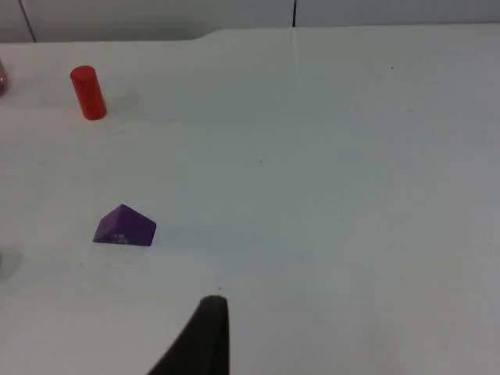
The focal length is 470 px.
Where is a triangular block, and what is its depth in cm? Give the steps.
Location: (126, 226)
Edges: (99, 222), (156, 227)
Apparent span = √((156 - 99)² + (227 - 222)²) = 57 px
Actual span ≈ 5.8 cm
Depth = focal length · actual span / apparent span = 470 · 5.8 / 57 = 47.8 cm
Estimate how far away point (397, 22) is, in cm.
75.3
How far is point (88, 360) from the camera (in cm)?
40.3
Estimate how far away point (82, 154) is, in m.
0.562
